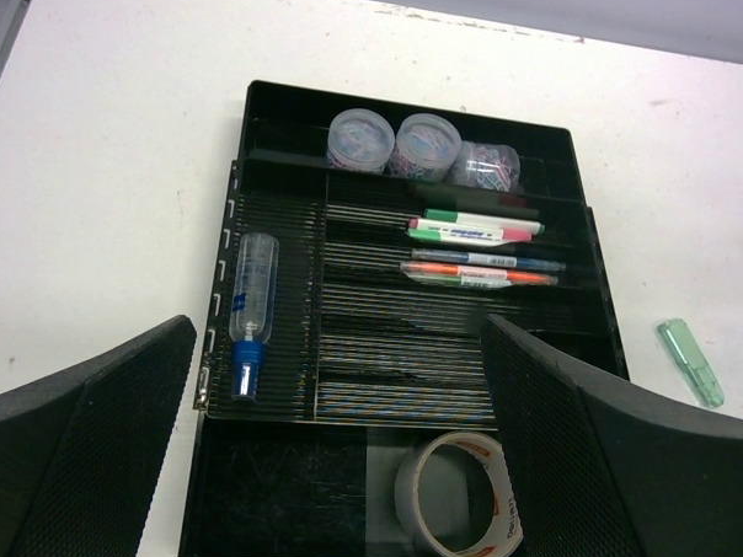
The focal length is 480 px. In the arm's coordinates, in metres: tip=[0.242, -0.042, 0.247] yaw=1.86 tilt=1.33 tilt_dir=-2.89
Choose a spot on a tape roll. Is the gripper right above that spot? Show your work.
Tape roll: at (501, 540)
Going straight down, the gripper lands at: (287, 448)
Gap right in the image ≈ 0.148 m
Gap up in the image ≈ -0.061 m
Image right, in the arm's axes = (cos(yaw), sin(yaw)) = (cos(1.86), sin(1.86)) = (-0.285, 0.958)
Image up, in the arm's axes = (-sin(yaw), cos(yaw)) = (-0.958, -0.285)
Move = gap right · image right + gap up · image up = 0.148 · (-0.285, 0.958) + (-0.061) · (-0.958, -0.285) = (0.016, 0.159) m
Target = tip + move = (0.242, -0.042) + (0.016, 0.159) = (0.258, 0.117) m
Distance to move = √(0.016² + 0.159²) = 0.160 m
Lined up (within 0.02 m)? 0.160 ≥ 0.02, so no
